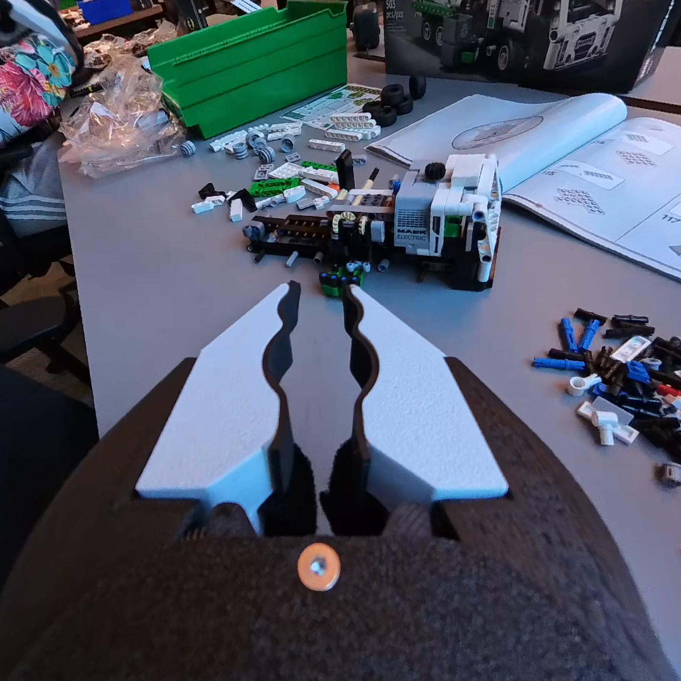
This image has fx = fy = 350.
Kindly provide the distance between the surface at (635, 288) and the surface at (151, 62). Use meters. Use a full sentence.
The actual distance between the surface at (635, 288) and the surface at (151, 62) is close to 0.762 meters.
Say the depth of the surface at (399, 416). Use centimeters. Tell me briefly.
The surface at (399, 416) sits 7.9 centimeters from the camera.
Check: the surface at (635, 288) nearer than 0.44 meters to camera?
yes
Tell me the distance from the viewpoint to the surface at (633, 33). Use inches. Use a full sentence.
Seen from the camera, the surface at (633, 33) lies at a depth of 14.2 inches.
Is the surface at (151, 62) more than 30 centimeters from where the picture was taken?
yes
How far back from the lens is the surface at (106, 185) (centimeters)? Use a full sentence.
From where the picture was taken, the surface at (106, 185) is about 47.7 centimeters away.
